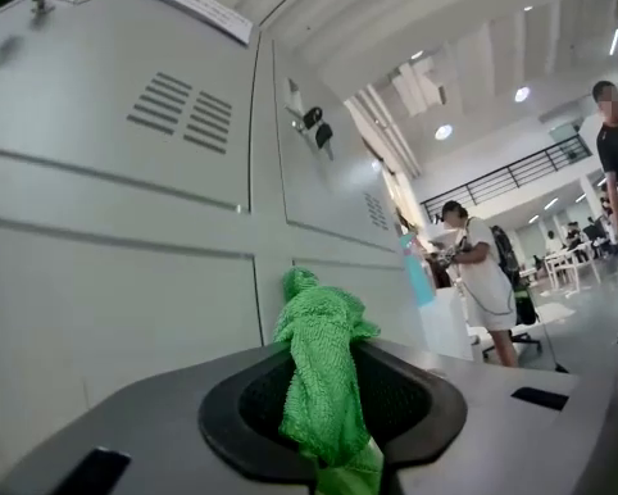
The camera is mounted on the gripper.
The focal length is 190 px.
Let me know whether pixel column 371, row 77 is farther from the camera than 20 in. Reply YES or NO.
YES
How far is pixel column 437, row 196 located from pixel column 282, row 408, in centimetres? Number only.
709.9
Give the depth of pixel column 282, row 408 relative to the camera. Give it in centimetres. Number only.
8.1
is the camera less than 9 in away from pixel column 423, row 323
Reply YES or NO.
NO
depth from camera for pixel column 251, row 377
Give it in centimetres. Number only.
6.7
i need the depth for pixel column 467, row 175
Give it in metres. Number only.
4.695
